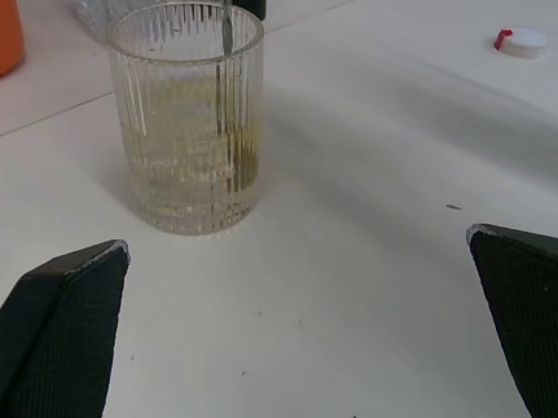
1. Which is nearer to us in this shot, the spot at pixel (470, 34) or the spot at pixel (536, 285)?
the spot at pixel (536, 285)
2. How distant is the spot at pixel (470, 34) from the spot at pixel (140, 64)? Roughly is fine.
about 0.35 metres
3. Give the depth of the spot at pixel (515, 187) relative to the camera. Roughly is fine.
about 0.30 metres
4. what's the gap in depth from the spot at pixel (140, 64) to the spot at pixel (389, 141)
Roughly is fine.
about 0.12 metres
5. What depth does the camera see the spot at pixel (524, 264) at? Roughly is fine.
about 0.09 metres
